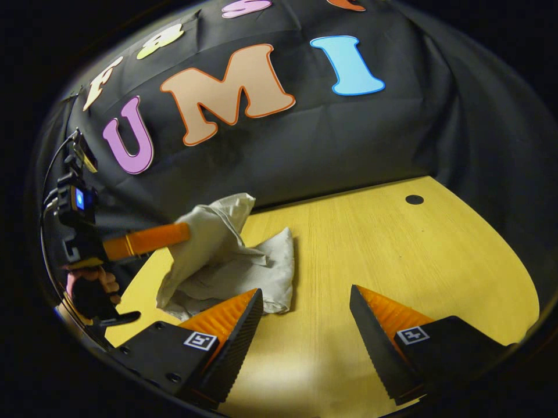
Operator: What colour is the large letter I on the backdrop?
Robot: The letter I is light blue.
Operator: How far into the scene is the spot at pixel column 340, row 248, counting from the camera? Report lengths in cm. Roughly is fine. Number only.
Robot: 39
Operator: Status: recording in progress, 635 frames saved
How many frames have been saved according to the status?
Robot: 635 frames
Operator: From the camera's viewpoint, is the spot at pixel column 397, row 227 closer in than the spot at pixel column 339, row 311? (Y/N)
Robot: N
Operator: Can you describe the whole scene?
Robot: A wide-angle view shows a yellowish wooden table with a crumpled pale cloth on it, in front of a dark fabric backdrop decorated with colourful letters. Two gripper fingers with orange and black parts reach in from the bottom. On the left, a hand holds another gripper device whose orange finger is at the cloth.
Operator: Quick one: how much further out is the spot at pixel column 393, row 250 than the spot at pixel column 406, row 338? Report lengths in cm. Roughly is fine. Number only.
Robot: 27
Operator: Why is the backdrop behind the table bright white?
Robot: It isn't white; it's black.
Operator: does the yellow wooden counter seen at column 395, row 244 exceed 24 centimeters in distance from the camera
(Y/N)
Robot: Y
